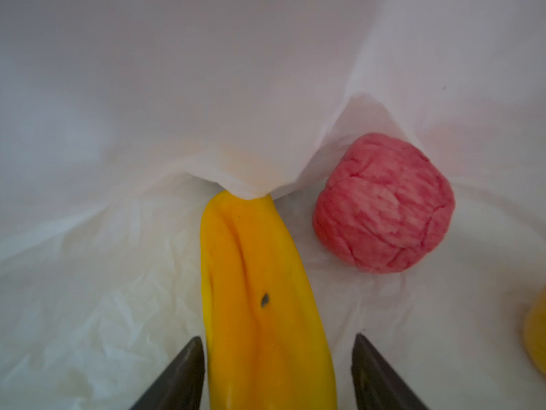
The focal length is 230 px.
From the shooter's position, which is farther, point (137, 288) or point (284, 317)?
point (137, 288)

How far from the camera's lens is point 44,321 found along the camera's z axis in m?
0.118

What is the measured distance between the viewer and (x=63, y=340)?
114 mm

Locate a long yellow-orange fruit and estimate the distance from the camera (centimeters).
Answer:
[258,284], 9.9 centimeters

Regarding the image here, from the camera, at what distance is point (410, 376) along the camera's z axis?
111 mm

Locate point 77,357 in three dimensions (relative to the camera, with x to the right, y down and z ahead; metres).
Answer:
(-0.095, 0.069, 0.111)

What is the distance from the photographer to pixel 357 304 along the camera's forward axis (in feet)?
0.430

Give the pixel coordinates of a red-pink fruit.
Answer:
[382, 202]

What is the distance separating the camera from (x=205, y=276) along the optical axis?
0.105 metres

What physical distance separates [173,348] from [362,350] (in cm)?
9.3

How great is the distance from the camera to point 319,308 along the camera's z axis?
128 millimetres

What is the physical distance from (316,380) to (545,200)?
0.239m

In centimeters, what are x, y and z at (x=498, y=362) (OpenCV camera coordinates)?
(12.3, 8.0, 11.8)

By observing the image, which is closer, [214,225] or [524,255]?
[214,225]

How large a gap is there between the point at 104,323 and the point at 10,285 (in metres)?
0.056

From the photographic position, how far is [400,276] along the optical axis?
143 millimetres

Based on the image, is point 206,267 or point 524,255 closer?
point 206,267

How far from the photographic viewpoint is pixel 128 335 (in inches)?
4.65

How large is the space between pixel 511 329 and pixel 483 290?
2.2 centimetres
